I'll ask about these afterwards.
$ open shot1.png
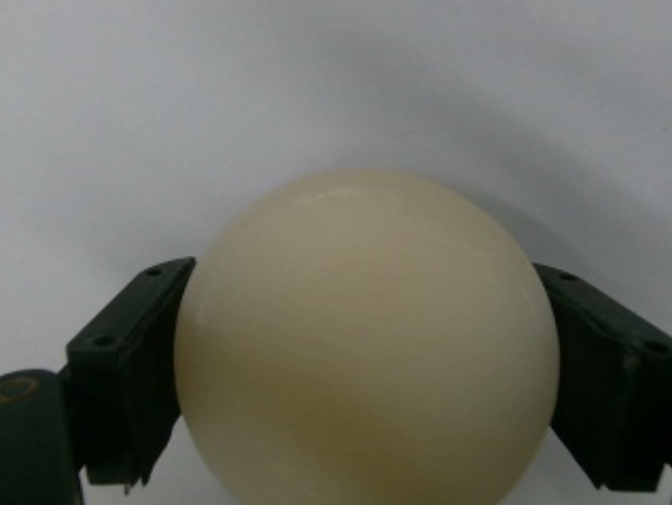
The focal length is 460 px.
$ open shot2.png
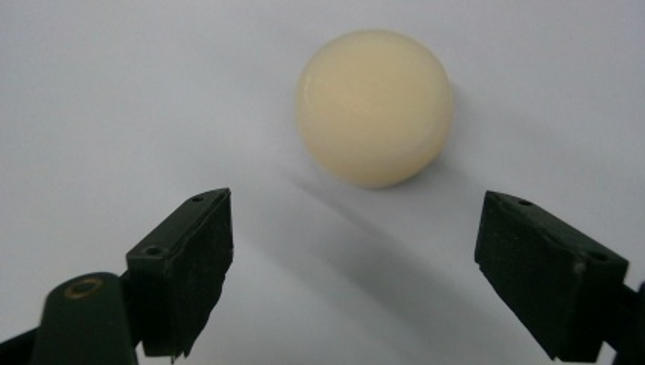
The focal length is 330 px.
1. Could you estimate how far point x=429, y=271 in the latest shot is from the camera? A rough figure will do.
141mm.
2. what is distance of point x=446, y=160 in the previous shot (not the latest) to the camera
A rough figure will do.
105mm.
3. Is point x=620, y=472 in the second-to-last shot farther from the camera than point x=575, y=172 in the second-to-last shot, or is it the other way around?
Point x=575, y=172 in the second-to-last shot.
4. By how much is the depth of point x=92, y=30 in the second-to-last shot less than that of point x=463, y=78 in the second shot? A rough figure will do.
56mm.
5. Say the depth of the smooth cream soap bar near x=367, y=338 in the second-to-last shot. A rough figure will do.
70mm.
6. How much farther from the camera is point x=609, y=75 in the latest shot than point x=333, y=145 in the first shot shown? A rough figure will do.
52mm.
